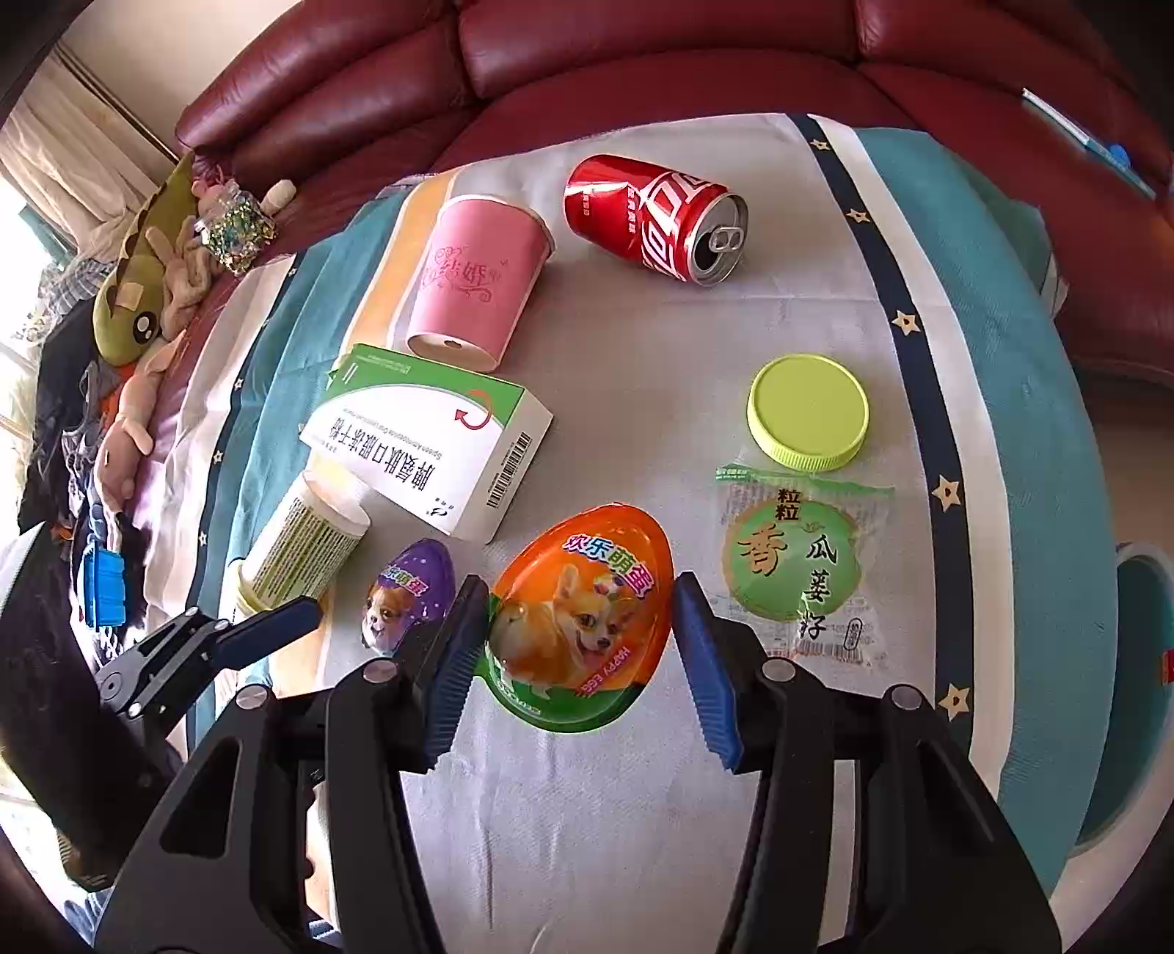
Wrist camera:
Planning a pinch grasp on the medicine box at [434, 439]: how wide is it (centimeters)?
7.2cm
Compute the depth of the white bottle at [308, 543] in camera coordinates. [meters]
0.200m
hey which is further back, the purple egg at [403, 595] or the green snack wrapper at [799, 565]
the purple egg
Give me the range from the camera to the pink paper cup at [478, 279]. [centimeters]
20.8cm
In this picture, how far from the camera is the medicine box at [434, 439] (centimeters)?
20.3cm
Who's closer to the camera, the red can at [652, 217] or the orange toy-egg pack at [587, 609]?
the orange toy-egg pack
